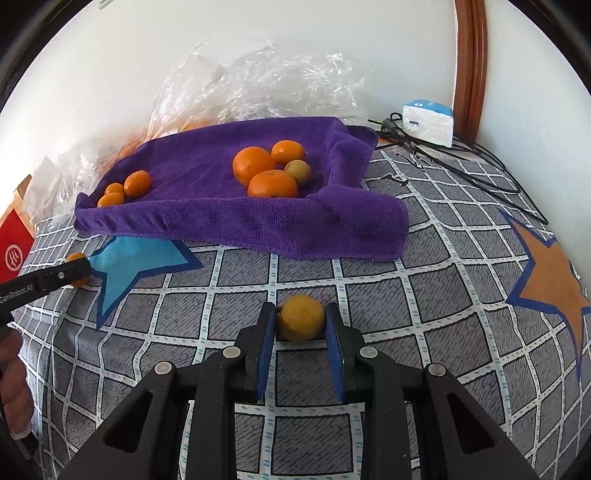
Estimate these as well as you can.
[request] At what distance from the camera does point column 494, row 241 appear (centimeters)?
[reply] Point column 494, row 241 sits about 14.8 cm away.
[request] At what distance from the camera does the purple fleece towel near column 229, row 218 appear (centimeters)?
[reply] The purple fleece towel near column 229, row 218 sits about 15.6 cm away.
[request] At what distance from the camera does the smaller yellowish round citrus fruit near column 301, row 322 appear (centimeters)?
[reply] The smaller yellowish round citrus fruit near column 301, row 322 sits about 10.8 cm away.
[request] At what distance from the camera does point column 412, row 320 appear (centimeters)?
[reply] Point column 412, row 320 sits about 11.7 cm away.
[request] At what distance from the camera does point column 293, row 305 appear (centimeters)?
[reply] Point column 293, row 305 sits about 11.3 cm away.
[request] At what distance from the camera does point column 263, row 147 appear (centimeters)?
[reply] Point column 263, row 147 sits about 28.2 cm away.
